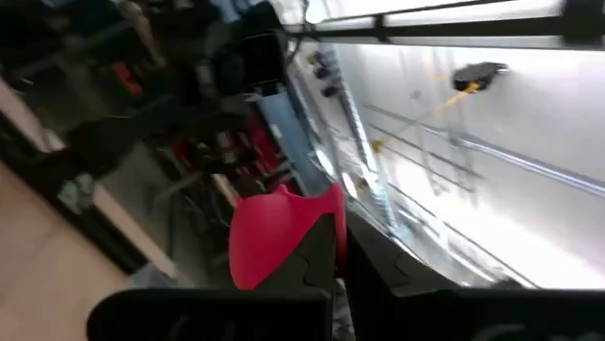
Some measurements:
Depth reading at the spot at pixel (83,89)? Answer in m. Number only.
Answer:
2.79
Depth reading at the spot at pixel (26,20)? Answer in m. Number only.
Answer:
2.06
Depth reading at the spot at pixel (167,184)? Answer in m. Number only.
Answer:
3.52
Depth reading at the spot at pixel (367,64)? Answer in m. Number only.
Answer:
3.89
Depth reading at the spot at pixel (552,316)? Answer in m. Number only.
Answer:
0.04
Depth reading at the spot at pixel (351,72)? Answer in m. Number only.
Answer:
4.23
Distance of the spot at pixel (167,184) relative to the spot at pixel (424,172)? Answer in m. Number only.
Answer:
3.10
